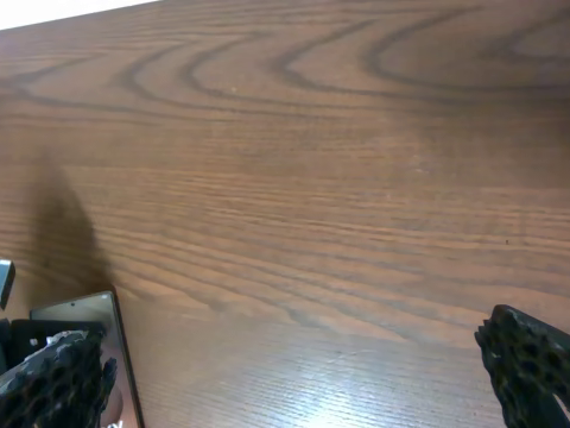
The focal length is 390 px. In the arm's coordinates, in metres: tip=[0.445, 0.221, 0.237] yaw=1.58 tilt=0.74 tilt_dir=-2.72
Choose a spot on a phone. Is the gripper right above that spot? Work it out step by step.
Phone: at (93, 308)
Going straight down, the gripper lands at: (380, 322)
Gap right in the picture ≈ -0.294 m
Gap up in the picture ≈ 0.008 m
Picture right, in the arm's axes = (cos(yaw), sin(yaw)) = (cos(1.58), sin(1.58)) = (-0.009, 1.000)
Picture up, in the arm's axes = (-sin(yaw), cos(yaw)) = (-1.000, -0.009)
Move = gap right × picture right + gap up × picture up = -0.294 × (-0.009, 1.000) + 0.008 × (-1.000, -0.009) = (-0.005, -0.294) m
Target = tip + move = (0.445, 0.221) + (-0.005, -0.294) = (0.440, -0.073) m
Length of the move = √((-0.005)² + (-0.294)²) = 0.294 m
Lined up (within 0.02 m)? 0.294 ≥ 0.02, so no
